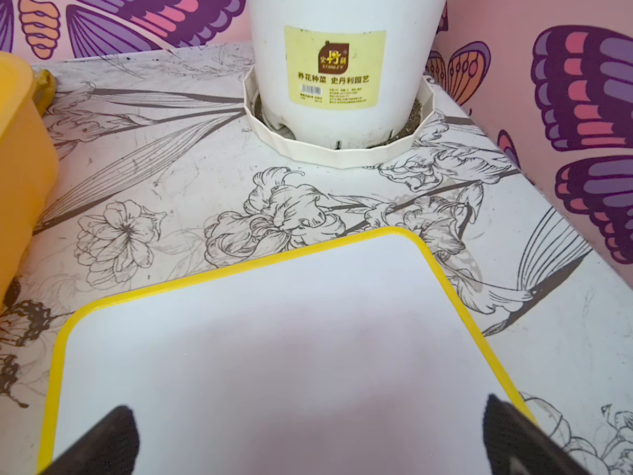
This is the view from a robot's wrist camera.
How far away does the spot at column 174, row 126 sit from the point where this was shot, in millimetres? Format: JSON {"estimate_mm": 299}
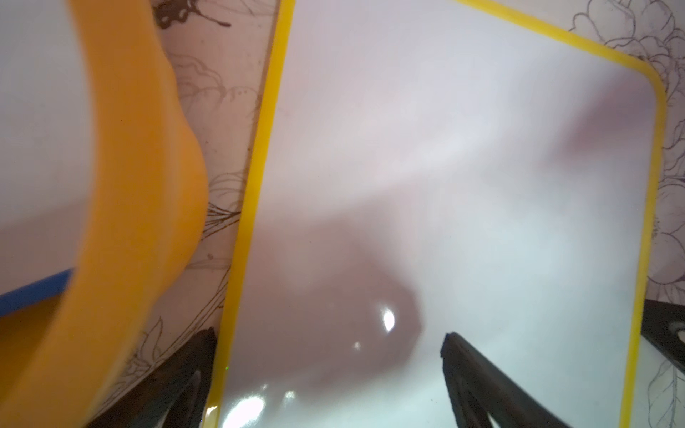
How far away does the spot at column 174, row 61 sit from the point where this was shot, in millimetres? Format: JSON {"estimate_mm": 91}
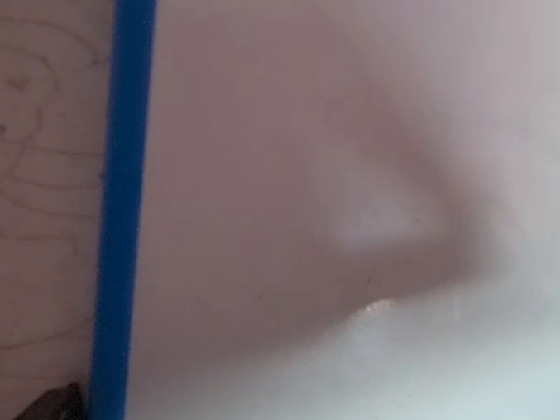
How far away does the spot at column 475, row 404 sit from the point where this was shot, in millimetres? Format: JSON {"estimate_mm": 134}
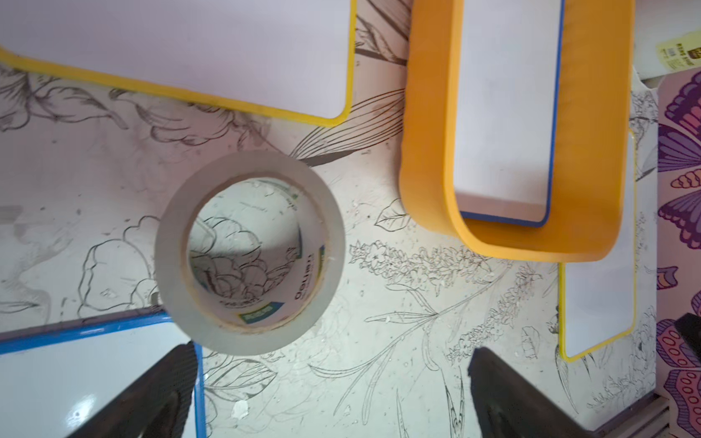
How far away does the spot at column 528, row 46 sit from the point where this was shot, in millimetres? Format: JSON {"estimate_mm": 321}
